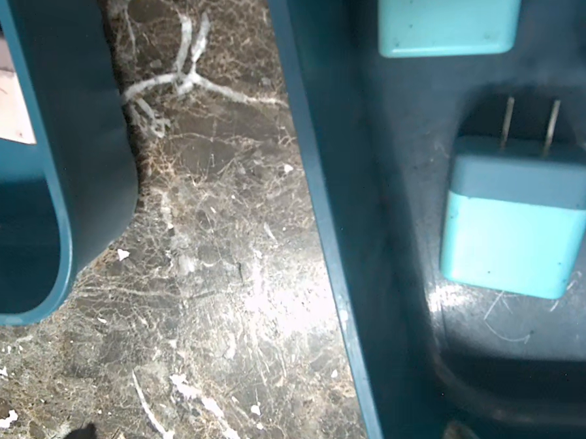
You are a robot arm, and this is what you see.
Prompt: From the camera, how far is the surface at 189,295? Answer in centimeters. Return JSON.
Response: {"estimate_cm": 24.1}

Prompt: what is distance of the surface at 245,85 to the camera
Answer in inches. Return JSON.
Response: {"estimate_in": 7.5}

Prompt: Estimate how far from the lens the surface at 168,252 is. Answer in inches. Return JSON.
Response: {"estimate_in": 9.2}

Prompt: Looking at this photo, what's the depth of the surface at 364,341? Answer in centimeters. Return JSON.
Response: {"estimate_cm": 14.2}

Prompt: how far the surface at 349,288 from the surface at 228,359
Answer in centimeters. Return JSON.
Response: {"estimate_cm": 13.6}

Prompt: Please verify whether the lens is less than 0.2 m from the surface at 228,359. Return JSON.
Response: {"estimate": false}

